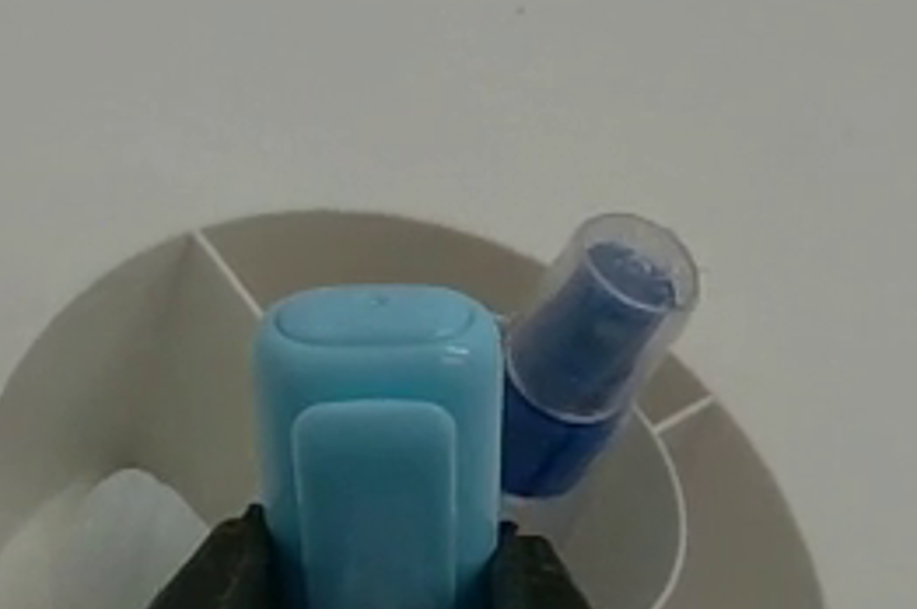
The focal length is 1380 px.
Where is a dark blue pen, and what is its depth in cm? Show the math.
Position in the image: (586, 344)
Edges: (522, 318), (635, 394)
Span in pixels = √((635 - 522)² + (394 - 318)²) = 136 px
True span ≈ 1.9 cm
Depth = focal length · true span / span in pixels = 1380 · 1.9 / 136 = 19.3 cm
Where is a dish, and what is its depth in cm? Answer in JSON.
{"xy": [736, 519], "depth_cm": 26.2}
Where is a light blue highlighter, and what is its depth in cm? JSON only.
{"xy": [369, 428], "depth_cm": 12.9}
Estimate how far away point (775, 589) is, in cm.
25.3
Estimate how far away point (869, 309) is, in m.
0.463
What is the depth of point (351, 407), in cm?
12.9
